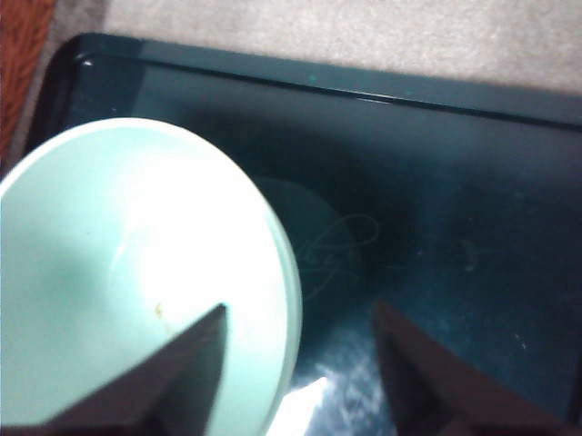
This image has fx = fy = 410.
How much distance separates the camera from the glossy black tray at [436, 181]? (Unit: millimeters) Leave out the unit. 154
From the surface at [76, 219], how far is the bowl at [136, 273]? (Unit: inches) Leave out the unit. 1.3
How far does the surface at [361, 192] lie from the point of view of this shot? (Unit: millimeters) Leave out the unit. 161
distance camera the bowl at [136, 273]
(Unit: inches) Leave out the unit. 6.8
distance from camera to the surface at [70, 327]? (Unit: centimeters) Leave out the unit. 16.2
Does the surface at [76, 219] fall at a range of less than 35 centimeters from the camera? Yes
